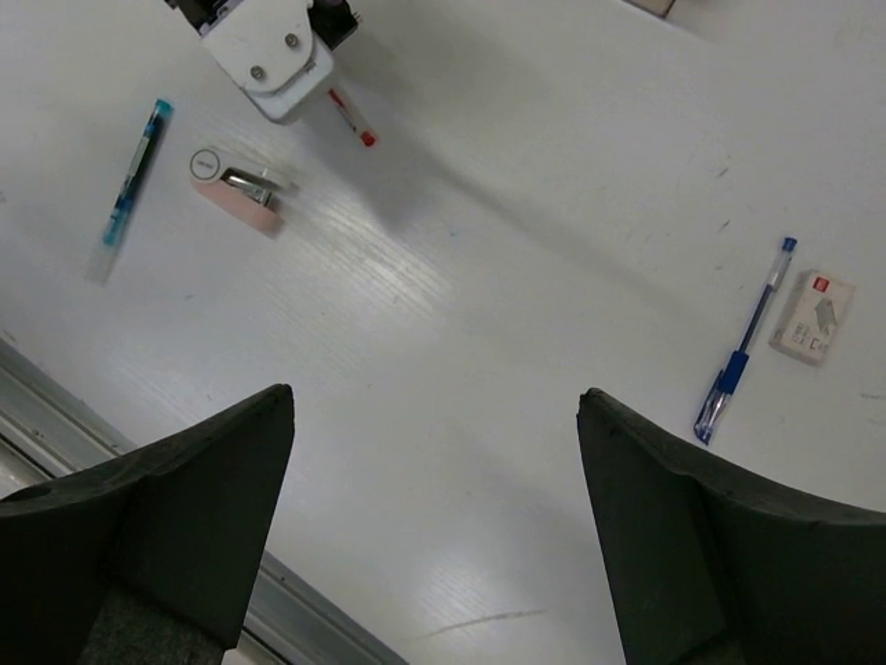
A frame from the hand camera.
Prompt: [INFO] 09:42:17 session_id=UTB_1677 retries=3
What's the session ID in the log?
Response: The session ID is UTB_1677.

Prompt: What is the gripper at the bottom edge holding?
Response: The gripper's open jaws aren't holding anything.

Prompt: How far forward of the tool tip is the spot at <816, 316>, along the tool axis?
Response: 0.151 meters more.

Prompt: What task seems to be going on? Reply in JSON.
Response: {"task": "handling stationery on a table"}

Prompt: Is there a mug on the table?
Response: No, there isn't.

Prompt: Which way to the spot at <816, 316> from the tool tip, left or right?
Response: Looks like right.

